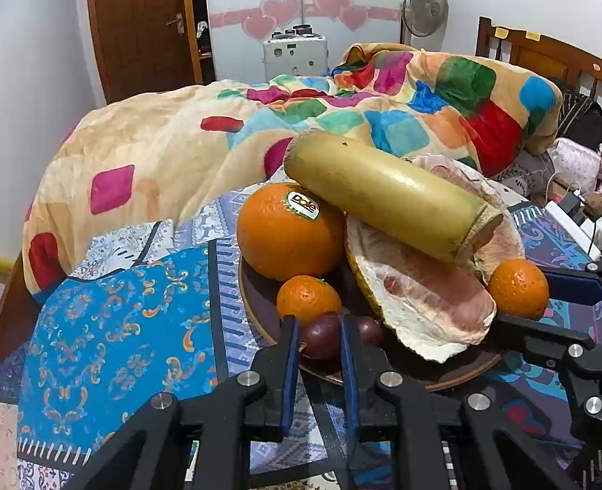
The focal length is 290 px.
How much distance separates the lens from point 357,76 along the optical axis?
2.838 feet

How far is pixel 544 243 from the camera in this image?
18.5 centimetres

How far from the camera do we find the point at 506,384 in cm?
11.3

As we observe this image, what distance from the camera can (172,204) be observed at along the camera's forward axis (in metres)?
0.374

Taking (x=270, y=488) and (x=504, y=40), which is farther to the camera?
(x=504, y=40)

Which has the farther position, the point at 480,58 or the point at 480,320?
the point at 480,58

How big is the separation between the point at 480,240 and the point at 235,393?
0.365 ft

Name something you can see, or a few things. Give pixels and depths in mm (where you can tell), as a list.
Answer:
- big orange (287, 230): 142 mm
- bright quilt (414, 104)
- patterned cloth (111, 323): 171 mm
- thick yellow stalk (391, 197): 119 mm
- dark grape (321, 335): 113 mm

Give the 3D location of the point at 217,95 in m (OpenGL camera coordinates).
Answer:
(-0.230, 0.399, -0.670)

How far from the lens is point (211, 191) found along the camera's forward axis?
370 millimetres

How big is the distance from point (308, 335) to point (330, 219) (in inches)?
2.41

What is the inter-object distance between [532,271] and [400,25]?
7.394 feet

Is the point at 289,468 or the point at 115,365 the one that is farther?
the point at 115,365

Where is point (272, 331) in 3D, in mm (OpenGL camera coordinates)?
(-15, -44, -141)

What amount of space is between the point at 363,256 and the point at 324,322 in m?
0.038

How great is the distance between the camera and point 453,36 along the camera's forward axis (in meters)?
1.238

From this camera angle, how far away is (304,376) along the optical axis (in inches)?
5.48

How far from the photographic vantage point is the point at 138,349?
0.157 metres
